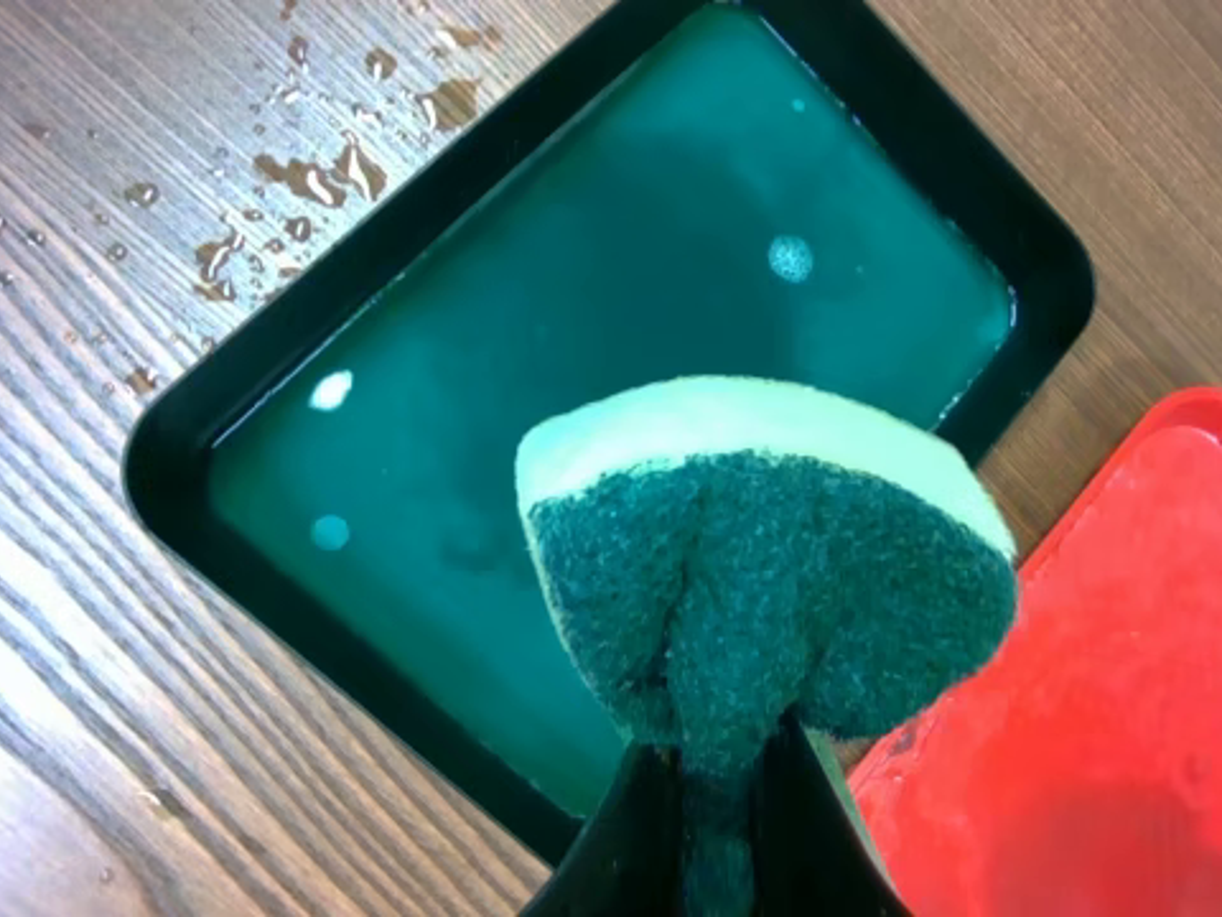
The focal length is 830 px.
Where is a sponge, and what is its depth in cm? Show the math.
Pixel: (762, 574)
Endpoints: (593, 692), (993, 503)
Span in the image = √((993 − 593)² + (692 − 503)²) = 442 px
Real span ≈ 4.3 cm
Distance = focal length × real span ÷ span in the image = 830 × 4.3 ÷ 442 = 8.1 cm
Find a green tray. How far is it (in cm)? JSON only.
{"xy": [650, 284], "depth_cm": 28.9}
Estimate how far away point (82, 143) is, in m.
0.246
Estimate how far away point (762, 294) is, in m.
0.300
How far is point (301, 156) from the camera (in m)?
0.262
